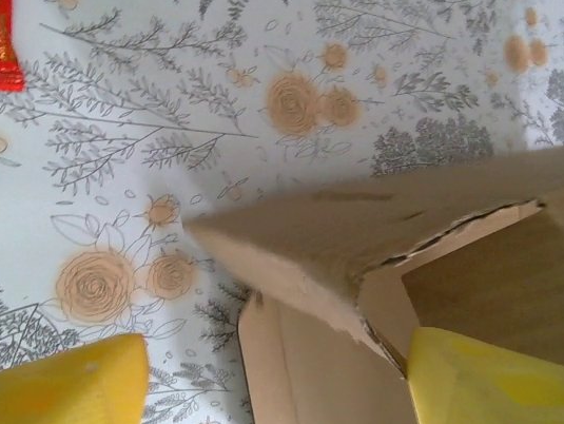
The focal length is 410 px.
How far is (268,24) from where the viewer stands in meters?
0.281

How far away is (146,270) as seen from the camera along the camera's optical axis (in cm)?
23.7

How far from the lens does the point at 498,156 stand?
0.402 metres

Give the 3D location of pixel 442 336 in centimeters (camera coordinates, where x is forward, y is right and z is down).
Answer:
(8.6, 3.3, 2.6)

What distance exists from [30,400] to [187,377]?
188mm

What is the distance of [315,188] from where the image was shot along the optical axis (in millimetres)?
297

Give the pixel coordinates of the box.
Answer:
(318, 244)

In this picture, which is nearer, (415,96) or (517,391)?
(517,391)

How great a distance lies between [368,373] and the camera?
0.986ft

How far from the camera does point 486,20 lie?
0.401 m

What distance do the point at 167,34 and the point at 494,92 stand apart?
0.321 metres

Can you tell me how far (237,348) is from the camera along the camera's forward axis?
26.4 centimetres

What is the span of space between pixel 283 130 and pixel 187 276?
11.8 cm

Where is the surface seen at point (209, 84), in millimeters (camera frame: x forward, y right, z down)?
(259, -47, -81)

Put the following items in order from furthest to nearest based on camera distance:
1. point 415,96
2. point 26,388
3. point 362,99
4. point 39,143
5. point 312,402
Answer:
1. point 415,96
2. point 362,99
3. point 312,402
4. point 39,143
5. point 26,388

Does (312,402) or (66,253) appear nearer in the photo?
(66,253)

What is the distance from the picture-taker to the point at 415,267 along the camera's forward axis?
0.328 m

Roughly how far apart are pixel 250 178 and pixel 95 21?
12.9 cm
